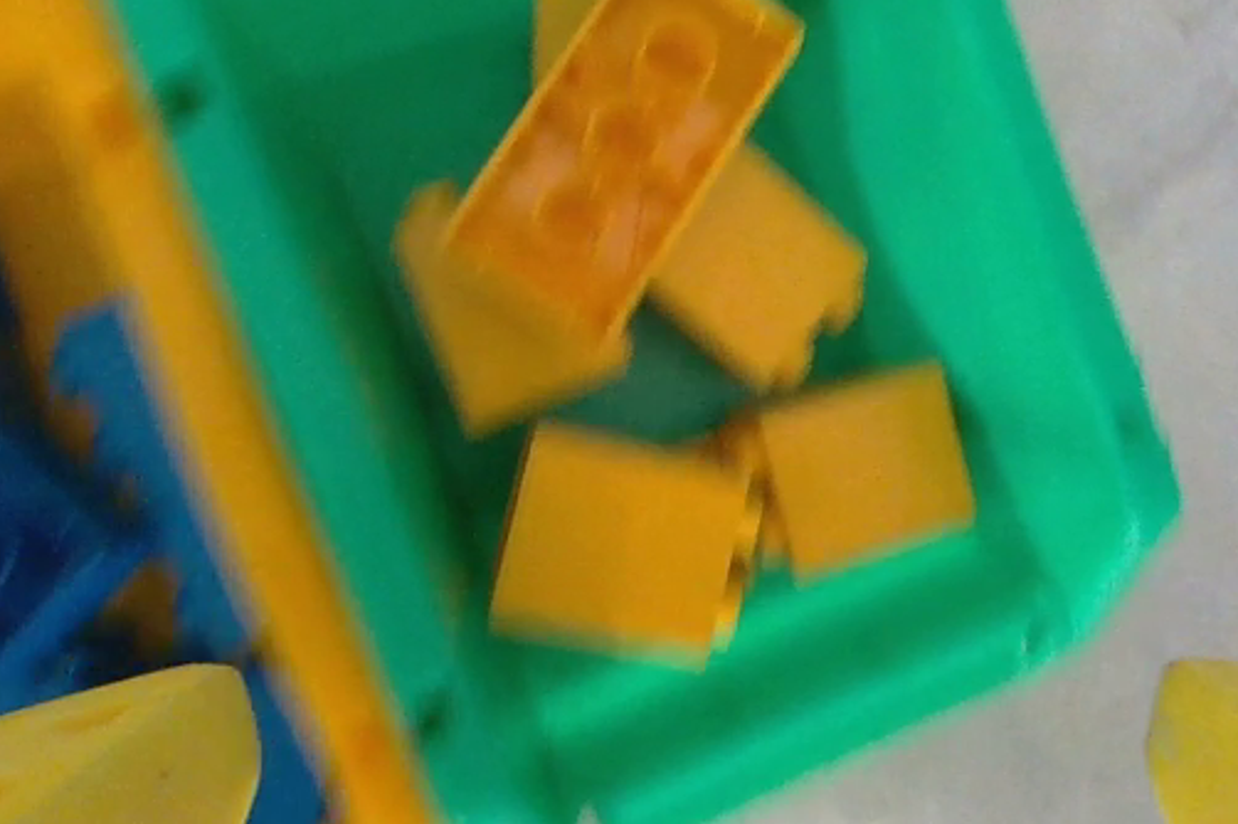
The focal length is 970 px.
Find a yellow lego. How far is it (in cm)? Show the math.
Position in the image: (583, 198)
Endpoints: (543, 84), (704, 188)
Size in pixels = sqrt((704 - 543)**2 + (188 - 84)**2) = 192 px
Physical size ~ 3.1 cm
Depth = focal length * physical size / size in pixels = 970 * 3.1 / 192 = 15.7 cm
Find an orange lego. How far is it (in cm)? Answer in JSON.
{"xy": [504, 368], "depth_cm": 17.5}
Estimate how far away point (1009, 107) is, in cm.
14.6
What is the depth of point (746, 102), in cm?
16.3
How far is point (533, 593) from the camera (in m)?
0.162
